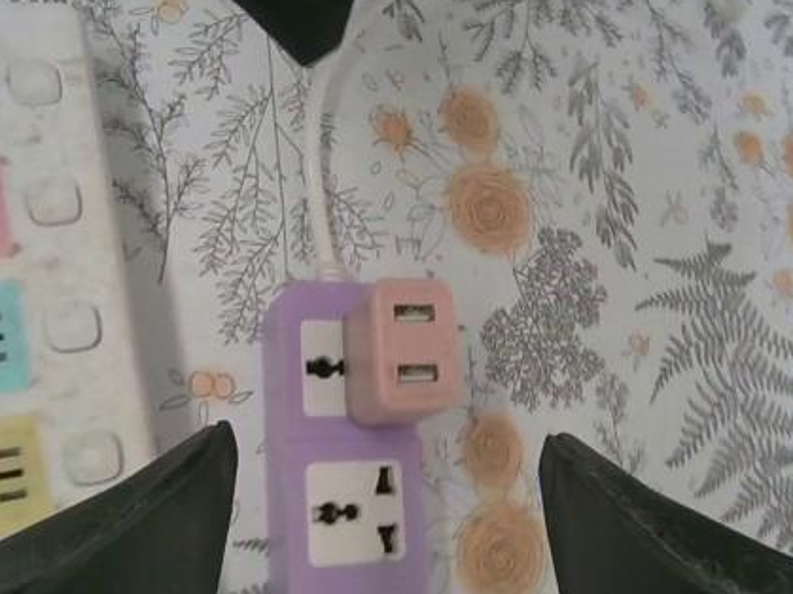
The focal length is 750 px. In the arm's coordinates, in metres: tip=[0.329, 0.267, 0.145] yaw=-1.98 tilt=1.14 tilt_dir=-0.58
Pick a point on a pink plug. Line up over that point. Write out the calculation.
Pink plug: pixel (411, 352)
Where the gripper would land: (277, 482)
Error right in the picture ≈ 0.028 m
Error up in the picture ≈ 0.036 m
Picture right, in the arm's axes = (cos(yaw), sin(yaw)) = (cos(-1.98), sin(-1.98)) = (-0.398, -0.917)
Picture up, in the arm's axes = (-sin(yaw), cos(yaw)) = (0.917, -0.398)
Move = error right · picture right + error up · picture up = 0.028 · (-0.398, -0.917) + 0.036 · (0.917, -0.398) = (0.022, -0.040) m
New position = tip + move = (0.329, 0.267) + (0.022, -0.040) = (0.351, 0.227) m
Distance to move = √(0.022² + (-0.040)²) = 0.046 m
Already lined up (within 0.02 m)? 0.046 ≥ 0.02, so no
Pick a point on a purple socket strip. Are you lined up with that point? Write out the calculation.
Purple socket strip: pixel (354, 555)
Where the gripper would land: (277, 482)
Error right in the picture ≈ 0.026 m
Error up in the picture ≈ -0.023 m
Picture right, in the arm's axes = (cos(yaw), sin(yaw)) = (cos(-1.98), sin(-1.98)) = (-0.398, -0.917)
Picture up, in the arm's axes = (-sin(yaw), cos(yaw)) = (0.917, -0.398)
Move = error right · picture right + error up · picture up = 0.026 · (-0.398, -0.917) + (-0.023) · (0.917, -0.398) = (-0.031, -0.015) m
New position = tip + move = (0.329, 0.267) + (-0.031, -0.015) = (0.298, 0.252) m
Distance to move = √((-0.031)² + (-0.015)²) = 0.034 m
Lined up (within 0.02 m)? 0.034 ≥ 0.02, so no
